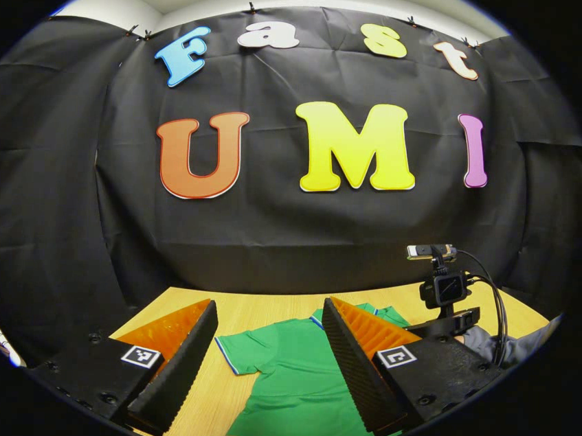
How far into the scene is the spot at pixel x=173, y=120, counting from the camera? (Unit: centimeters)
The spot at pixel x=173, y=120 sits about 56.8 centimeters away.
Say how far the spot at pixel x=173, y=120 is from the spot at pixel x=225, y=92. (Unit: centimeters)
19.8 centimeters or so.
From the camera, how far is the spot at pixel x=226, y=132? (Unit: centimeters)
Looks like 55.8 centimeters.
